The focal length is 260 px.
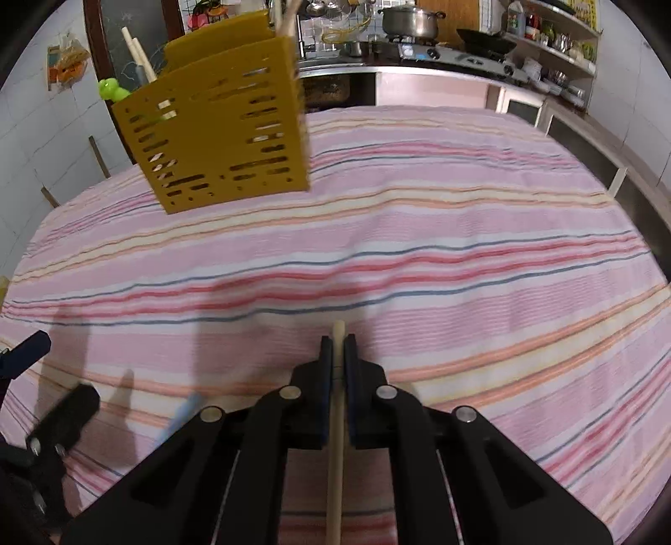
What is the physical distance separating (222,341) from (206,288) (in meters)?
0.042

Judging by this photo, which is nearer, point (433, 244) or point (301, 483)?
point (301, 483)

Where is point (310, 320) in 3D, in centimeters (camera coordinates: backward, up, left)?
(-13.4, -2.4, 1.4)

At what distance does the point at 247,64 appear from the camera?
4.73 inches

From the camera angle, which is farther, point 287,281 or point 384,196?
point 384,196

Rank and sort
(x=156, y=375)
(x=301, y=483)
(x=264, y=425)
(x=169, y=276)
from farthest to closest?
1. (x=169, y=276)
2. (x=156, y=375)
3. (x=301, y=483)
4. (x=264, y=425)

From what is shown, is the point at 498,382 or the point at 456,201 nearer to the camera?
the point at 498,382

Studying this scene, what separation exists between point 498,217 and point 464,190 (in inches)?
1.50

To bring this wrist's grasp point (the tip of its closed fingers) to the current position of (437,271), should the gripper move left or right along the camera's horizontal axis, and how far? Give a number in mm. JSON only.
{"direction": "right", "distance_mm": 59}

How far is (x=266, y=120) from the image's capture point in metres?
0.158

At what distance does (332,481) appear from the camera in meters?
0.083

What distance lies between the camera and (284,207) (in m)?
0.194

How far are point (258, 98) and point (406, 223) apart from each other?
13.7cm

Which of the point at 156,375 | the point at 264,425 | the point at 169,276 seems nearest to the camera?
the point at 264,425

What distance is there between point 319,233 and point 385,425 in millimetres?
129

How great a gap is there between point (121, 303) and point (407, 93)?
1.053 metres

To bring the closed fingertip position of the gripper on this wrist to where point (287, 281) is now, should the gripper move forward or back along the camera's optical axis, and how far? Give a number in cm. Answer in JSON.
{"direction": "forward", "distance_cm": 2.0}

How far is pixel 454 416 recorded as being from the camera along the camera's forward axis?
0.214 ft

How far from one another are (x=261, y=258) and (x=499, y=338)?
15.1 centimetres

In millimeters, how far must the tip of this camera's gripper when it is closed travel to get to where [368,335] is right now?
16

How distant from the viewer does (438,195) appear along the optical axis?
18.6 cm

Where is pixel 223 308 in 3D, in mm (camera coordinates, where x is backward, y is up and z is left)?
(-142, -20, 67)

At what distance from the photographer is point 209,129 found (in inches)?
6.12

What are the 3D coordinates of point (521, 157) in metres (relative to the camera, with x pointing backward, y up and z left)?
(-0.227, 0.143, -0.223)

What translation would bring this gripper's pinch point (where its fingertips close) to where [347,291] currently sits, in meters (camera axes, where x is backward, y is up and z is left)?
(-0.014, 0.028, -0.005)

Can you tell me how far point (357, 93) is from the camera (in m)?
0.817

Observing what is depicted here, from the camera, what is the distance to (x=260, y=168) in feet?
0.625
